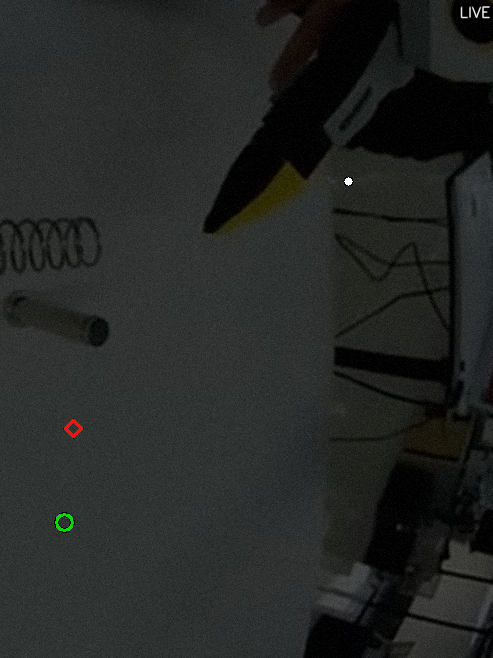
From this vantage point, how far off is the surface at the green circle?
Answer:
235 mm.
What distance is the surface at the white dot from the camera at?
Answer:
2484 mm from the camera.
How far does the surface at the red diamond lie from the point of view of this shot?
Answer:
Estimated at 231 mm.
